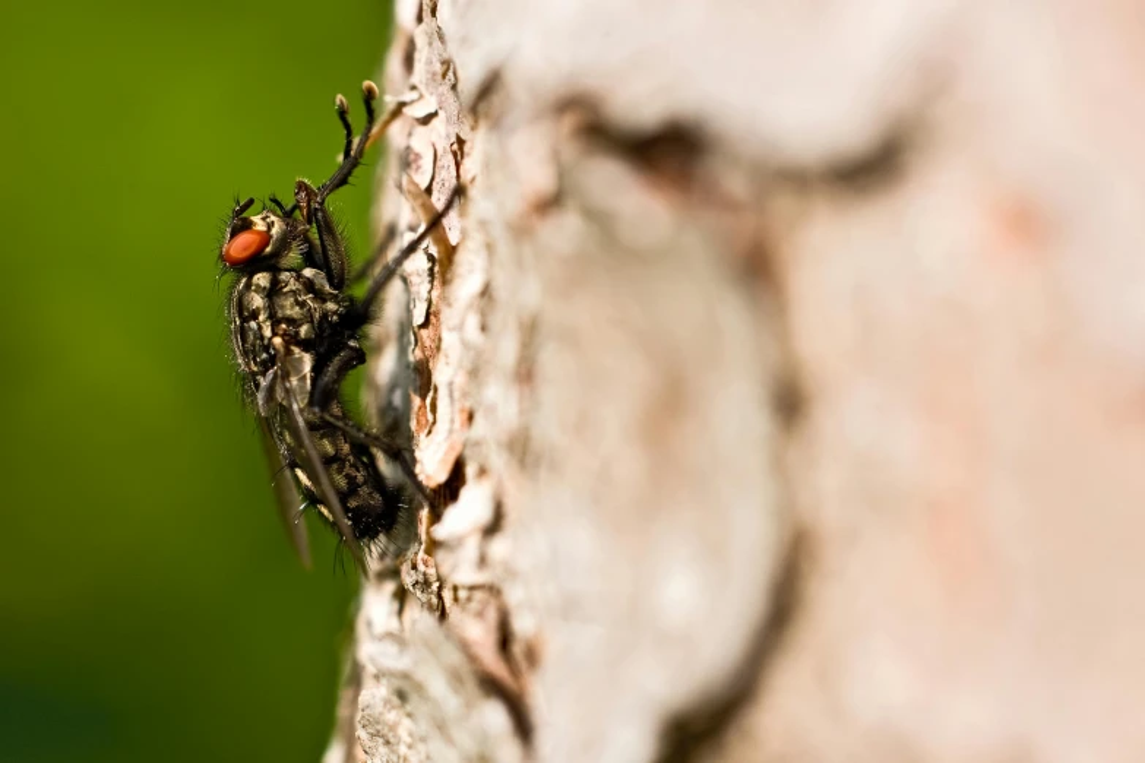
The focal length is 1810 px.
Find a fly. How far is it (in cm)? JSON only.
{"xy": [316, 358], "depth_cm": 5.3}
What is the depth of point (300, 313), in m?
0.053
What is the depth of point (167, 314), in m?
0.068
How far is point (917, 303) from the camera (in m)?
0.033
